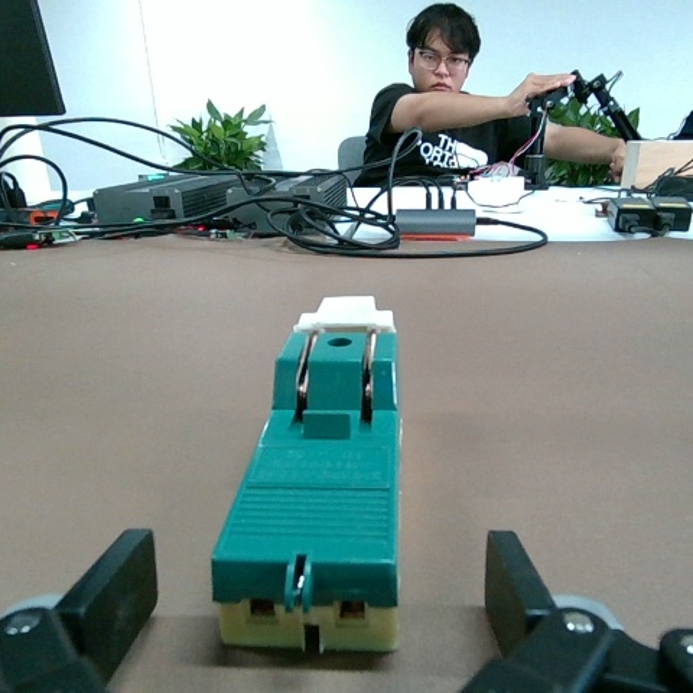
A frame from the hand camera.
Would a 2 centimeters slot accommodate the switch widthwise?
Nope.
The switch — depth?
Somewhere near 15.2 centimeters.
